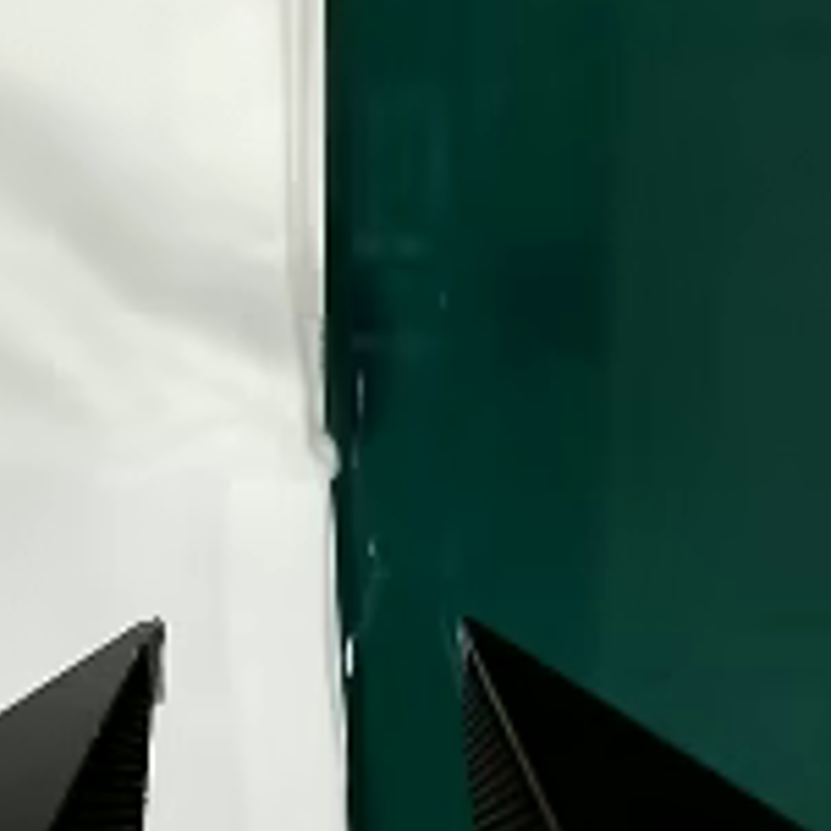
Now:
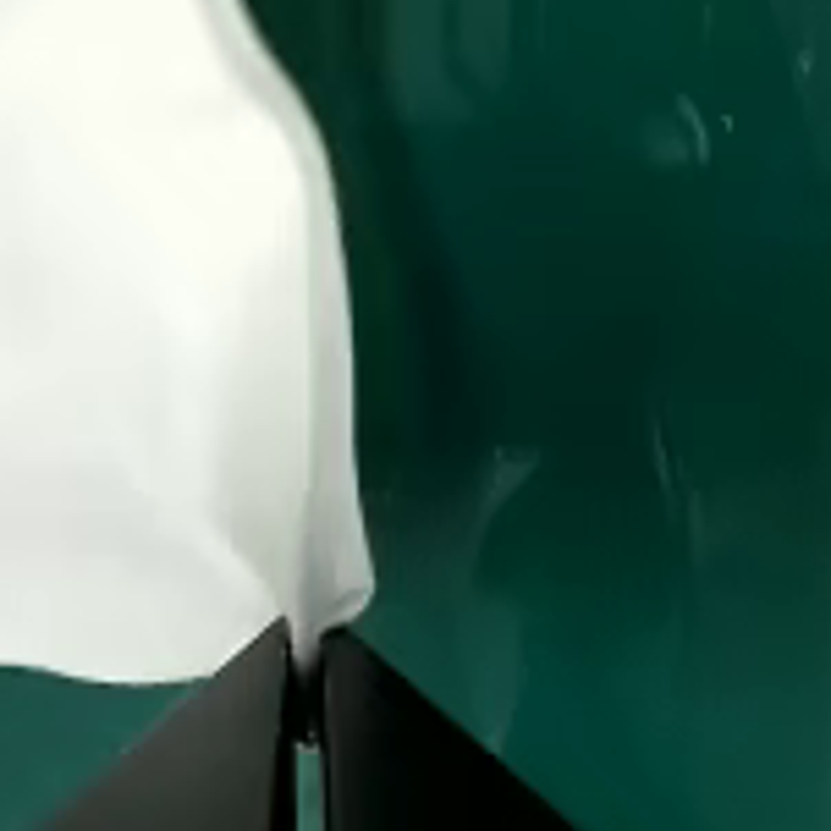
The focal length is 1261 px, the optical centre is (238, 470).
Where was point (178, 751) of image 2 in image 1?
on the gripper
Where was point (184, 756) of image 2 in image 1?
on the gripper
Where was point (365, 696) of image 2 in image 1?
on the gripper
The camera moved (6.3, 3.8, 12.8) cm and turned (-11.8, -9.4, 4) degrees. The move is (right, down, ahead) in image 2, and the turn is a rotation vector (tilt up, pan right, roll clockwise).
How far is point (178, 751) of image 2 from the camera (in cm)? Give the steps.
Match in image 1: it moves with the camera, so can't triangulate
Estimated depth ~ 12.5 cm
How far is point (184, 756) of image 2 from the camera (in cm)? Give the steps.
Match in image 1: it moves with the camera, so can't triangulate
Estimated depth ~ 12.4 cm
